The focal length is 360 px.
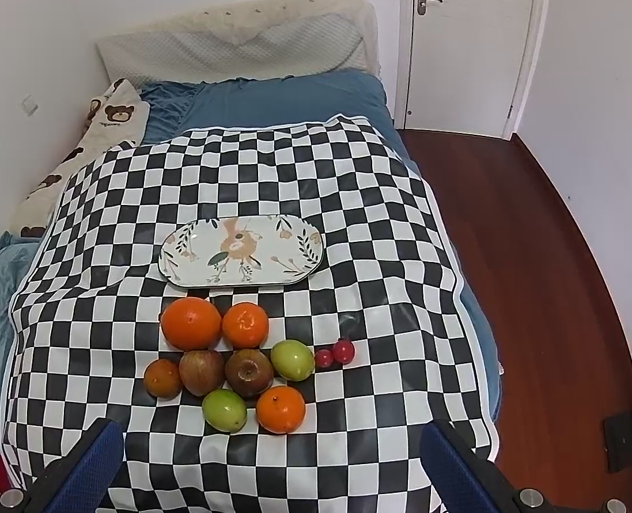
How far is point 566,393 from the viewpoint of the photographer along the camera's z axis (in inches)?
44.12

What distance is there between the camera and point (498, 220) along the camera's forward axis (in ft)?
5.64

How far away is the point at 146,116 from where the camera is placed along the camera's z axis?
1541mm

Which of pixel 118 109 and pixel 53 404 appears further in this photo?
pixel 118 109

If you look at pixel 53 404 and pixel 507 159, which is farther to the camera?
pixel 507 159

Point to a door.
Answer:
[470, 26]

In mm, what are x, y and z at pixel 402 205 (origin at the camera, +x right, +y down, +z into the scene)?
(159, -97, 636)

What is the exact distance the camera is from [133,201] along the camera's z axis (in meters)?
0.61

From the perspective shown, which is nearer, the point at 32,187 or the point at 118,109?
the point at 32,187

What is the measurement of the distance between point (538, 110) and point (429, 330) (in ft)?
7.21

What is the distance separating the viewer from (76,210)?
25.26 inches

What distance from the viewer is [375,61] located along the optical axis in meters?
1.77

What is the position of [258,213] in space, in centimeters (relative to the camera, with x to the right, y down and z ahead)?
(-10.3, -8.0, 64.4)

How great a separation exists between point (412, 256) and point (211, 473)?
0.44 meters

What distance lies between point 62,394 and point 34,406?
6.0cm

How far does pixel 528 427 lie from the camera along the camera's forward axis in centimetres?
104.6

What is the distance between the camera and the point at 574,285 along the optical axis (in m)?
1.47

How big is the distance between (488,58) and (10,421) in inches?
103.61
